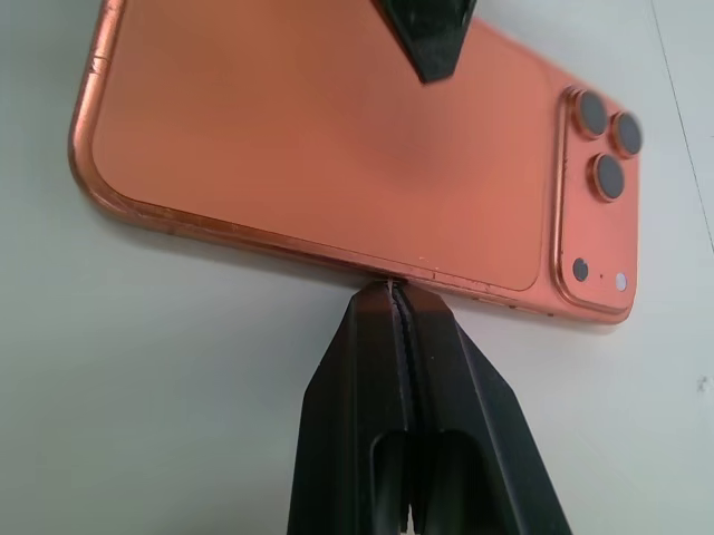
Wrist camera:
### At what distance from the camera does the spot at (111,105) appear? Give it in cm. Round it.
About 8 centimetres.

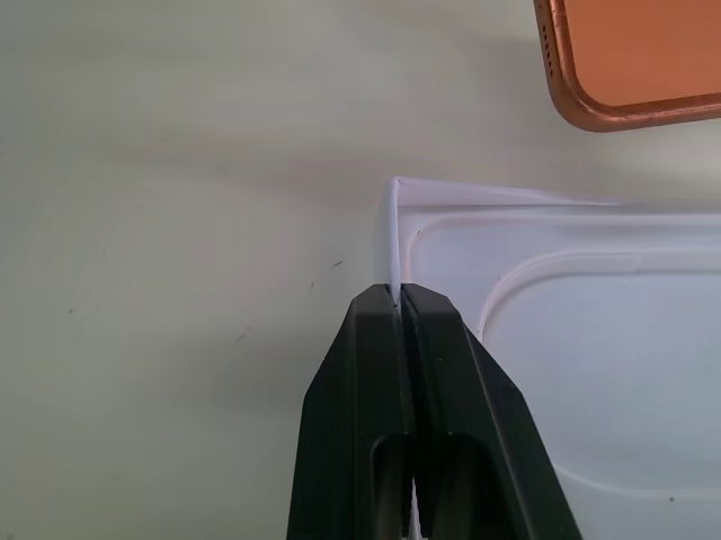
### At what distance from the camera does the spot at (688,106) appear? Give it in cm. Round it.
About 10 centimetres.

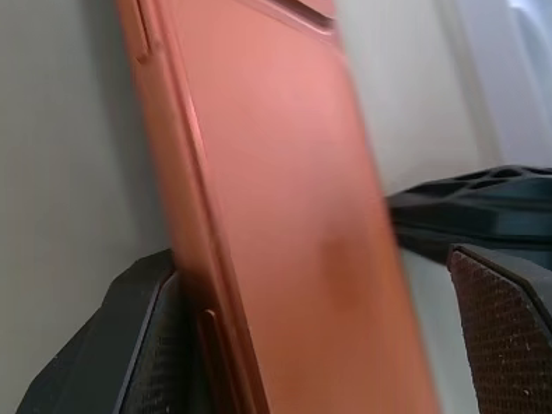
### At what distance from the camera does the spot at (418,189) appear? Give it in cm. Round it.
About 16 centimetres.

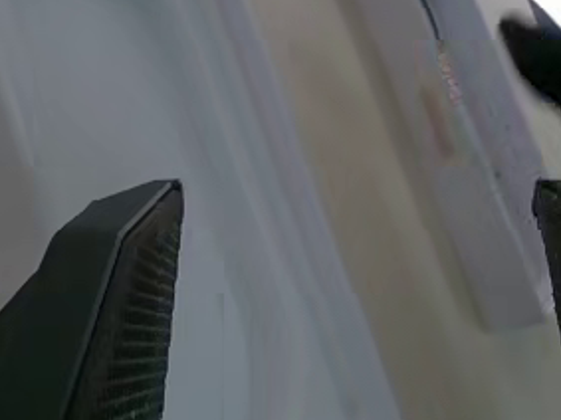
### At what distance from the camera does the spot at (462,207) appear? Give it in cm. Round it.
About 36 centimetres.

